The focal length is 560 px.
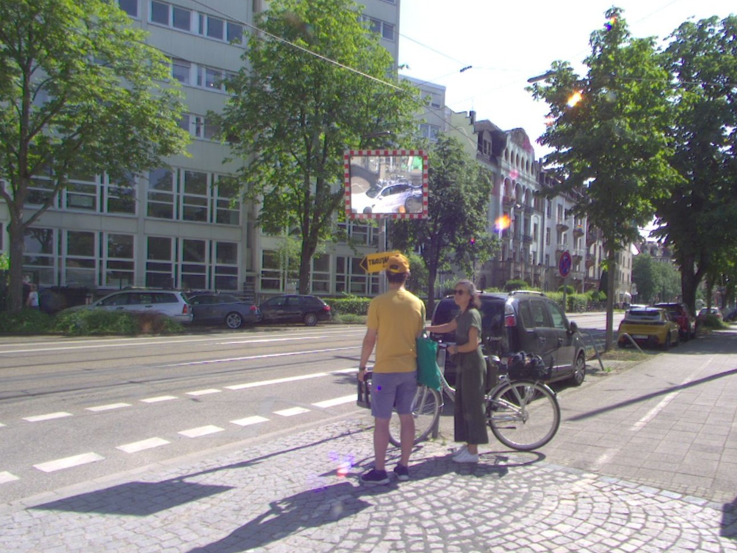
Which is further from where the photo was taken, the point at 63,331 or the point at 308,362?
the point at 63,331

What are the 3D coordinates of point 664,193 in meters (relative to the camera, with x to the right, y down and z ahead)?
(8.28, -2.23, 15.12)

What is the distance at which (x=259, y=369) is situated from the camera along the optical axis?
11.2 meters

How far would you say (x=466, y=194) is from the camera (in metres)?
37.0

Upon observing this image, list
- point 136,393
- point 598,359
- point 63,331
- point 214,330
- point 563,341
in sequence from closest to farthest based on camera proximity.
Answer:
point 136,393 → point 563,341 → point 598,359 → point 63,331 → point 214,330

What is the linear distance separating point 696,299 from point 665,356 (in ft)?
55.2

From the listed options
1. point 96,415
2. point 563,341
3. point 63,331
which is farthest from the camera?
point 63,331

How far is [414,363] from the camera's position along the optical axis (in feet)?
14.8

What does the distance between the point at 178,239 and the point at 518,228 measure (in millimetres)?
43222

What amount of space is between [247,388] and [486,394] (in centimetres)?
495

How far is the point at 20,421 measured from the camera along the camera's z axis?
21.5 feet

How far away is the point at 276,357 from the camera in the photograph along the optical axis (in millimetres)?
13173

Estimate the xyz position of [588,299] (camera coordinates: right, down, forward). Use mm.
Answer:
(30329, 2967, 74883)

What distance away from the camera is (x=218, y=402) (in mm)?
7963

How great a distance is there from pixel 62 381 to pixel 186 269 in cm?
2441

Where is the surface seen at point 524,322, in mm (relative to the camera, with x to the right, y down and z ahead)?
(2285, 640, 8031)

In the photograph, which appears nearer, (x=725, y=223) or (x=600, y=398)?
(x=600, y=398)

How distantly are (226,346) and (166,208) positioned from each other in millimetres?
24054

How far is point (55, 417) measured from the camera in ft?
22.4

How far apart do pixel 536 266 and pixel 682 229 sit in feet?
133

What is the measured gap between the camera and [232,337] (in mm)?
18451

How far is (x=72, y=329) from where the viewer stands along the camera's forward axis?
18.2 metres

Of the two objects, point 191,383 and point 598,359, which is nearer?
point 191,383
